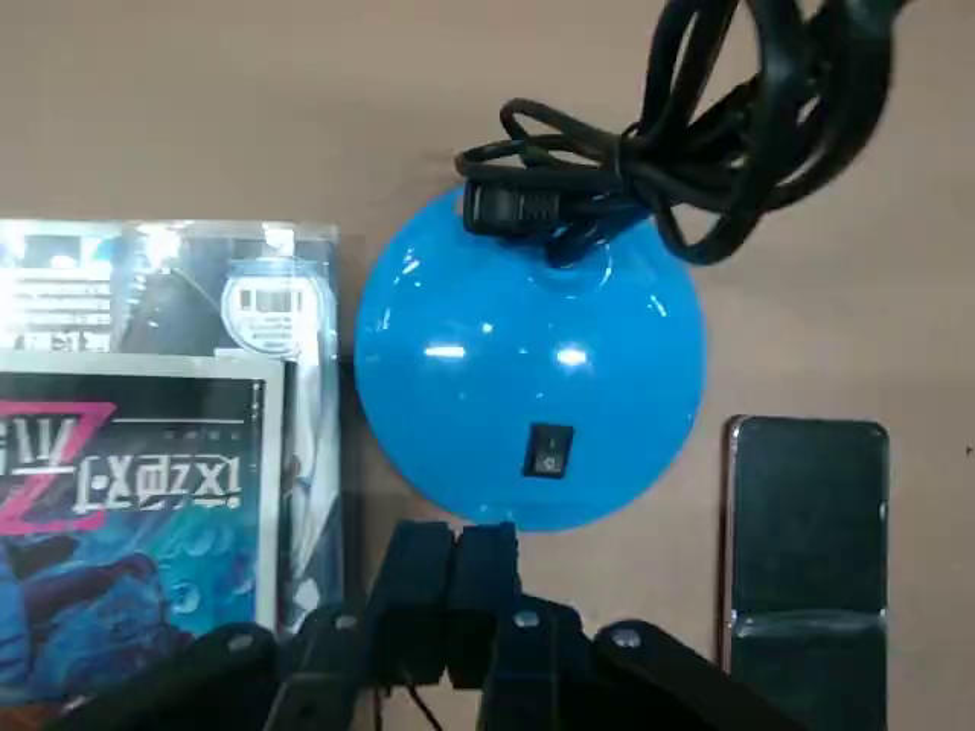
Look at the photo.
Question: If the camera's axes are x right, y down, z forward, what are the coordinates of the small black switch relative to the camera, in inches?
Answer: (0.8, 1.0, 7.8)

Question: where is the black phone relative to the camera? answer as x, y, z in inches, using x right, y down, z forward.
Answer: (5.2, 2.7, 9.7)

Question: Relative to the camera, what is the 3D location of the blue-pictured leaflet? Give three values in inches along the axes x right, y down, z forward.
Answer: (-4.6, 1.1, 7.6)

